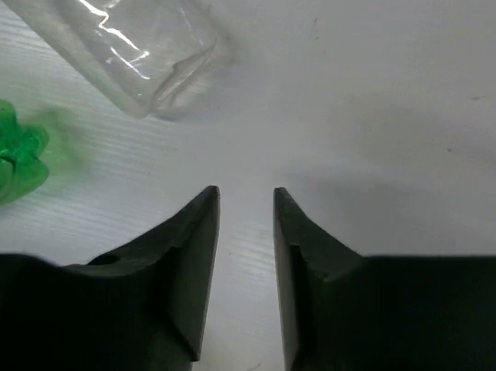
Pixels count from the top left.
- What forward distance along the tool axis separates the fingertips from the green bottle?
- 3.5 centimetres
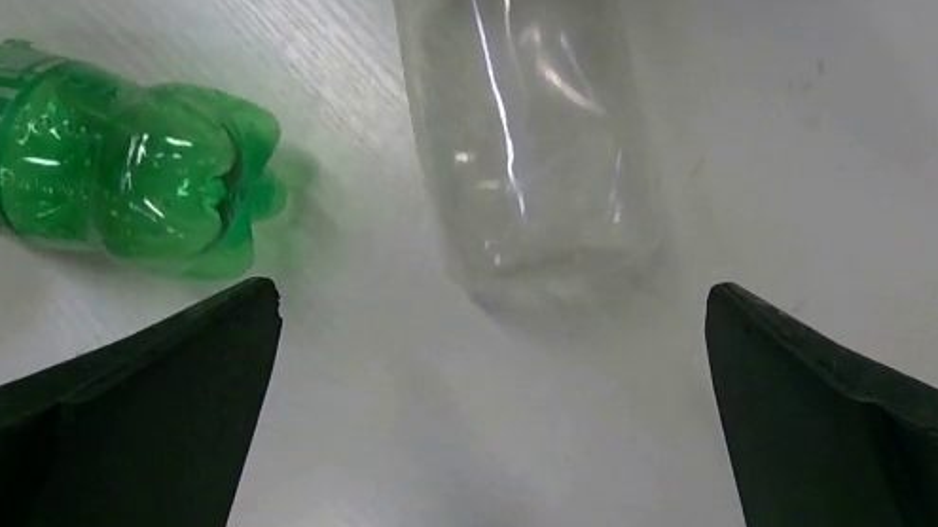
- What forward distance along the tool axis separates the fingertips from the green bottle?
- 6.9 centimetres
